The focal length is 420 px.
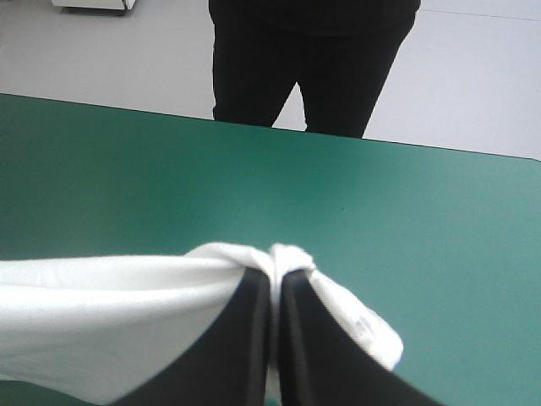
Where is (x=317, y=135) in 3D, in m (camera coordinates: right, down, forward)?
(0.078, -0.078, 0.682)

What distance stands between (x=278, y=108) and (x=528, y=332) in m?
0.660

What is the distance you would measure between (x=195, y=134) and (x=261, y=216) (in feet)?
0.622

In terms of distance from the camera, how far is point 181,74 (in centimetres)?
203.4

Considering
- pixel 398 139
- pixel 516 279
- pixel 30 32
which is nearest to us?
pixel 516 279

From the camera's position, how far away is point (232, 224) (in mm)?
588

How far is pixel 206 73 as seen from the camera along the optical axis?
204.1cm

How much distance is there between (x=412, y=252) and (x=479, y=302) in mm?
97

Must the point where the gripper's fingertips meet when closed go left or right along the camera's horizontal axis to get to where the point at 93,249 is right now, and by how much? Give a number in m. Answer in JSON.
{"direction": "left", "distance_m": 0.239}

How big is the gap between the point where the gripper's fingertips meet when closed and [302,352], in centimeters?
4.7

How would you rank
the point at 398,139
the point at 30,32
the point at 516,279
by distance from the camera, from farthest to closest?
the point at 30,32, the point at 398,139, the point at 516,279

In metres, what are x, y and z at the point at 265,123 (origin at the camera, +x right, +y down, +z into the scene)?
(-0.011, -0.144, 1.011)

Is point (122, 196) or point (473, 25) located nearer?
point (122, 196)

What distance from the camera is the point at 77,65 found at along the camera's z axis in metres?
2.084

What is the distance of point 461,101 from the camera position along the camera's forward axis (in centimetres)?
184.3

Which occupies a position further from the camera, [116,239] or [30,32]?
[30,32]

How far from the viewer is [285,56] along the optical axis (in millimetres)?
797

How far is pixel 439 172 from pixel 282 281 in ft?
1.943

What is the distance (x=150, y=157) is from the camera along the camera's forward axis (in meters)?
0.657

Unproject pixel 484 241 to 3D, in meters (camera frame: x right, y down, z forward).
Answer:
(0.292, 0.079, 0.571)

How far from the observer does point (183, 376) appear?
0.218ft

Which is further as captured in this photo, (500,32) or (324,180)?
(500,32)

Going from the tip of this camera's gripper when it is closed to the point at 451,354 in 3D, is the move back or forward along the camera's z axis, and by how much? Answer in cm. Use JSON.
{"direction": "forward", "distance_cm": 36.5}

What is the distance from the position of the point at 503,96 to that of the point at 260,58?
1.485m

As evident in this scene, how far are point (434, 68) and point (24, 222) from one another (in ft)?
6.092

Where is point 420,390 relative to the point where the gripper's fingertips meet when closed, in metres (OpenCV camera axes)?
(0.166, 0.198, 0.345)

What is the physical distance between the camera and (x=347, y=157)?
656 millimetres
